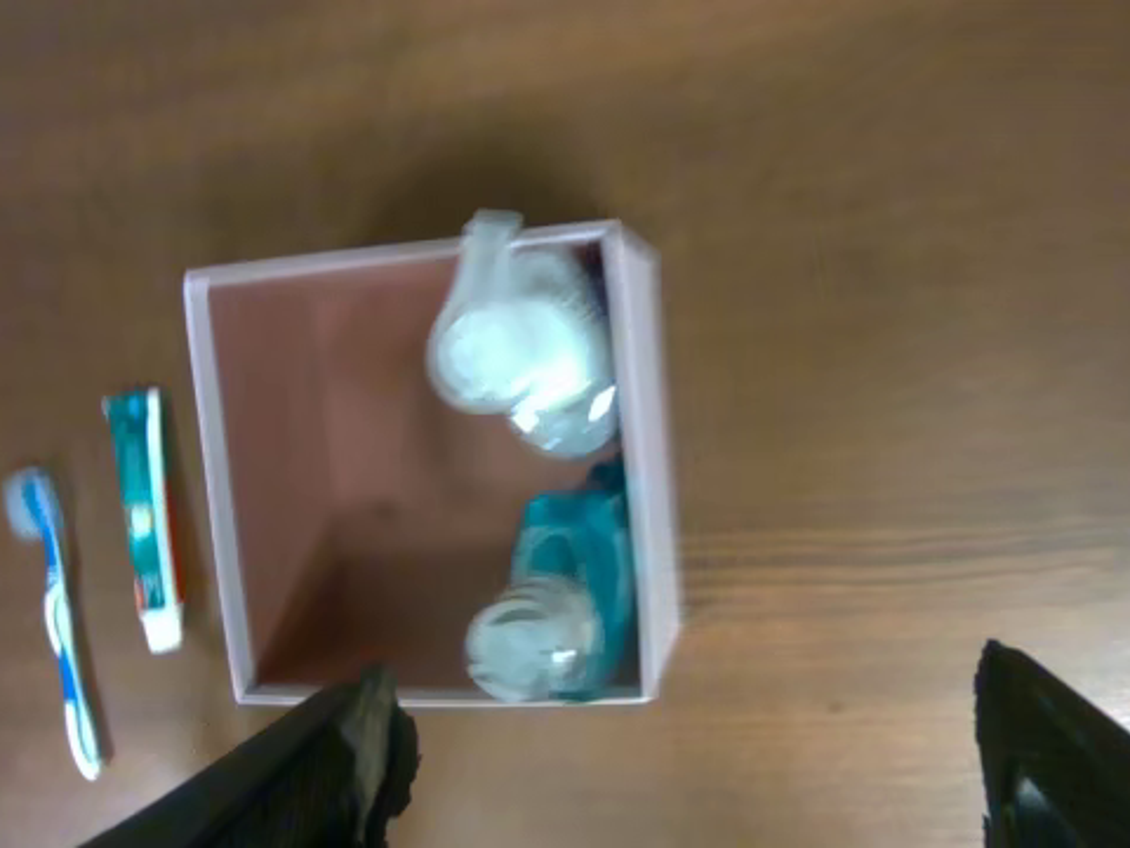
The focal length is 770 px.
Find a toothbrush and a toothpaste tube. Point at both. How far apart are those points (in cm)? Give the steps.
Toothbrush: at (31, 498), depth ≈ 44.8 cm
Toothpaste tube: at (135, 408), depth ≈ 43.4 cm
Difference in the image plane ≈ 8.9 cm
Depth difference = 44.8 - 43.4 = 1.4 cm
Straight-line distance = √(difference in the image plane² + depth difference²) = √(8.9² + 1.4²) = 9.0 cm
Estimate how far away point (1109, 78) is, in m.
0.34
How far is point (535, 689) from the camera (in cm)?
23.1
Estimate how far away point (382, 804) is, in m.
0.09
